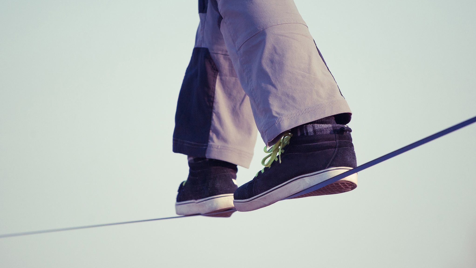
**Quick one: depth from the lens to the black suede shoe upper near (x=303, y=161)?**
1.003 meters, roughly.

